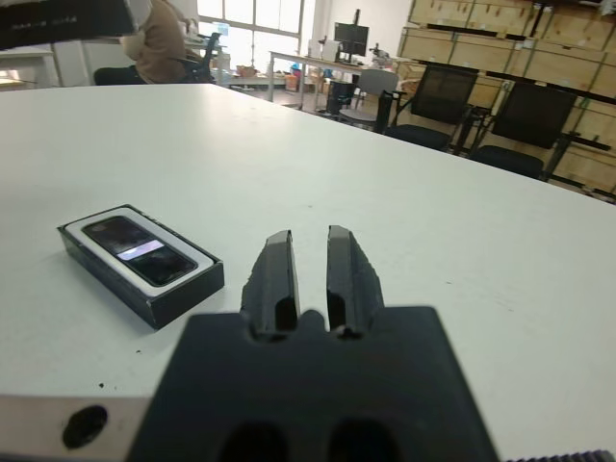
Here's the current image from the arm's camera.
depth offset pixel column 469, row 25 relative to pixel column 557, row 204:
179.5 cm.
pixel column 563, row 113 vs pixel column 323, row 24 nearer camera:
Pixel column 563, row 113.
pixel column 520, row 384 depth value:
16.2 cm.
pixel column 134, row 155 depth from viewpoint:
35.2 cm.
